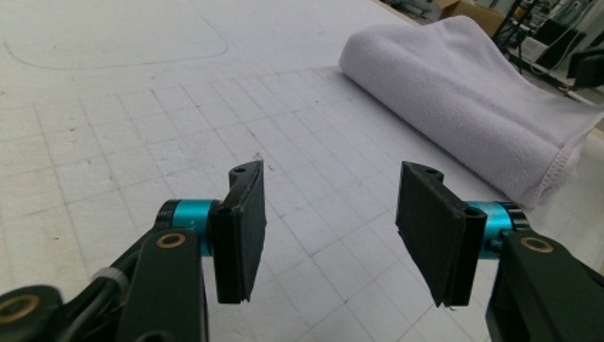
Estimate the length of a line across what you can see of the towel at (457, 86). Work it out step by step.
Physical size ~ 17.8 cm
Edges: (371, 27), (573, 166)
Size in pixels = sqrt((573 - 371)**2 + (166 - 27)**2) = 245 px
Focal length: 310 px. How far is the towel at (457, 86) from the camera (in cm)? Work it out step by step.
Distance = focal length * physical size / size in pixels = 310 * 17.8 / 245 = 22.5 cm
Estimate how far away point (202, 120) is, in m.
0.189
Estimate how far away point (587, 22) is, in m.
2.531
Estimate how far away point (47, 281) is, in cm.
10.8
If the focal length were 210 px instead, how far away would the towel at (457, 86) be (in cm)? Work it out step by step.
Distance = focal length * physical size / size in pixels = 210 * 17.8 / 245 = 15.3 cm
